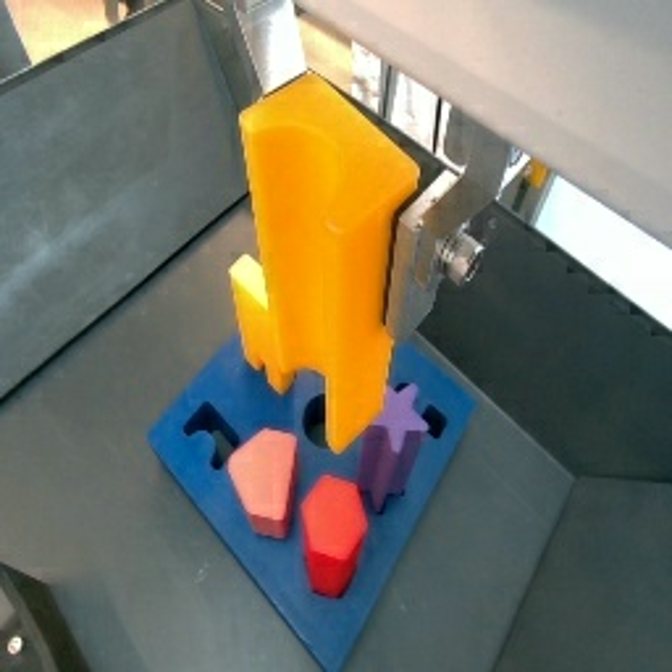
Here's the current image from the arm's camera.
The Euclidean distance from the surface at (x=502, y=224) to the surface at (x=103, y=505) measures 44.0 centimeters.
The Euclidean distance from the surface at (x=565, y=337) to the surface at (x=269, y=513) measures 29.5 centimeters.
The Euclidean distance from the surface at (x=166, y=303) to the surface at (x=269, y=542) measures 27.6 centimeters.
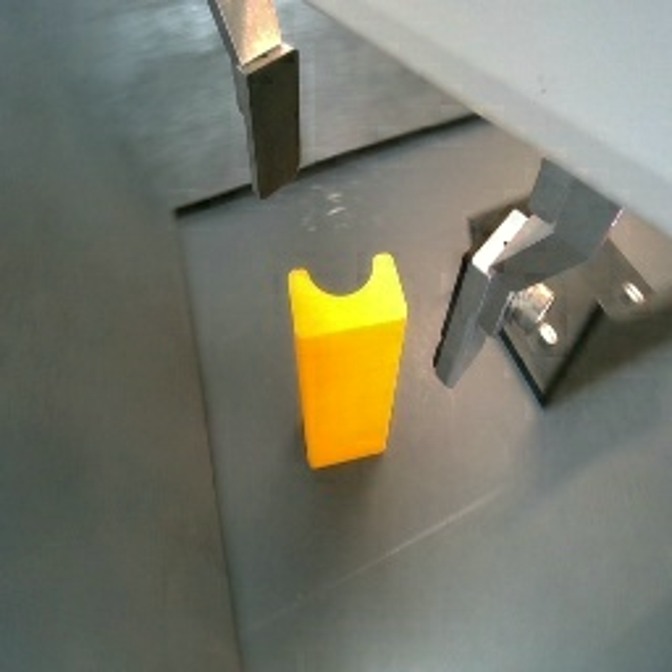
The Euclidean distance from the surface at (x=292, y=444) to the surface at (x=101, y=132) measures 23.7 centimeters.
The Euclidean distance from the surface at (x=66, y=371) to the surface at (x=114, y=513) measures 5.9 centimeters.
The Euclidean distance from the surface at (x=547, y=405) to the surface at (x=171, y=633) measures 23.4 centimeters.
